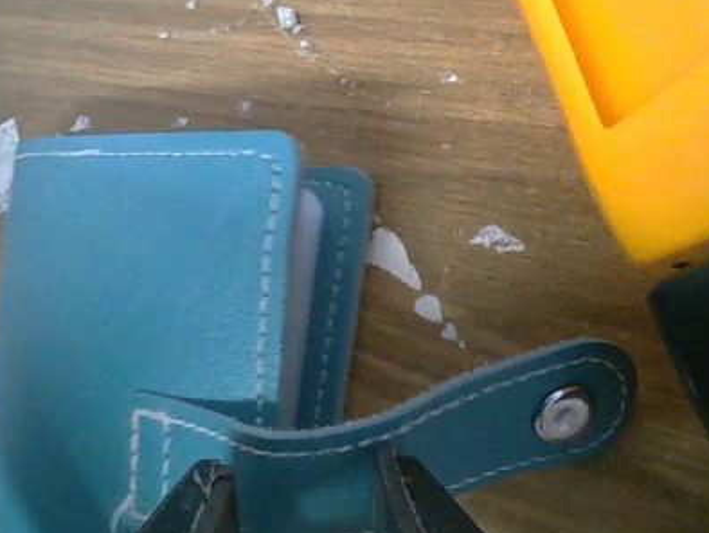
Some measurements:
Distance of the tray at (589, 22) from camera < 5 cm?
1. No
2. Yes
1.
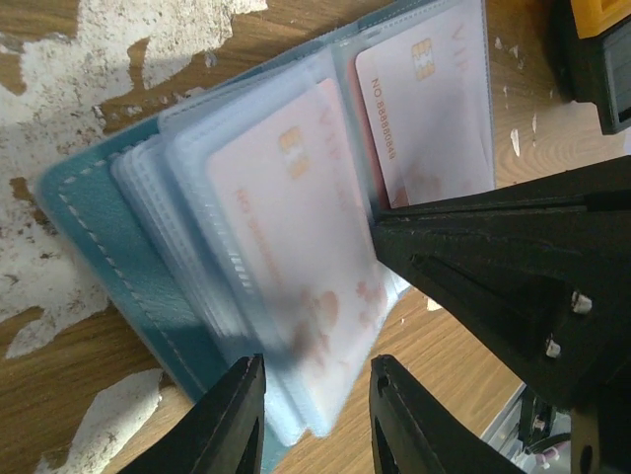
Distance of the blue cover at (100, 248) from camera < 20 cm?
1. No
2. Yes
2.
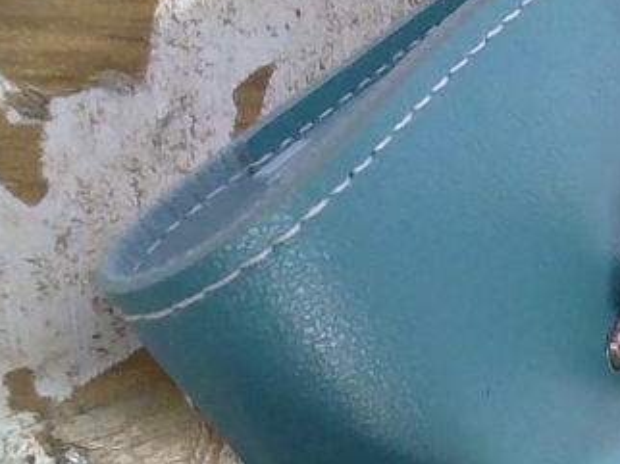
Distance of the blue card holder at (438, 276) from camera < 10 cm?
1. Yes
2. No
1.
